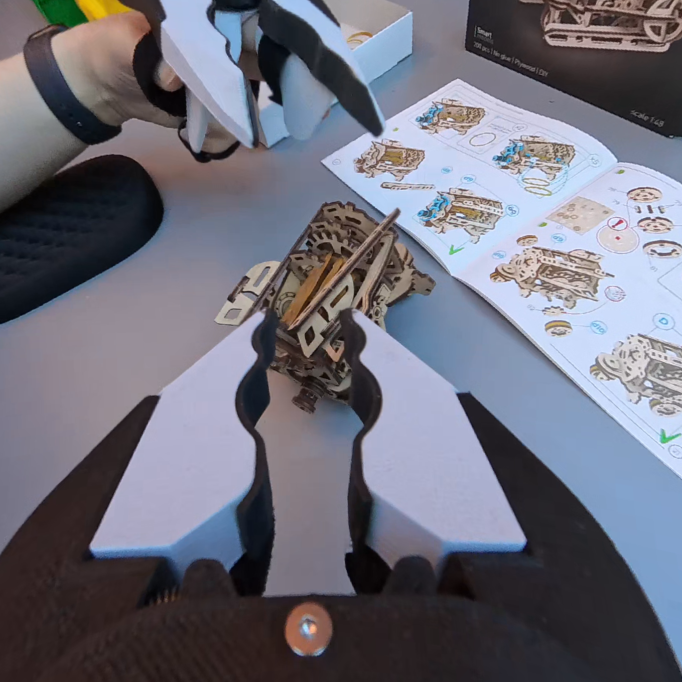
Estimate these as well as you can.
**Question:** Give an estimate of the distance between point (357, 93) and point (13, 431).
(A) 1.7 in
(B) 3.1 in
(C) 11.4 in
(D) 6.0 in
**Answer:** C

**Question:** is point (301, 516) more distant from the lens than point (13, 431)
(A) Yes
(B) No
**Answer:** B

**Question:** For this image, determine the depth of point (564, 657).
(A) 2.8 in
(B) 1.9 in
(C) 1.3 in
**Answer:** B

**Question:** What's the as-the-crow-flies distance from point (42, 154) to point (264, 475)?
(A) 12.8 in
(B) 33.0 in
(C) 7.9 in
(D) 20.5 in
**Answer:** A

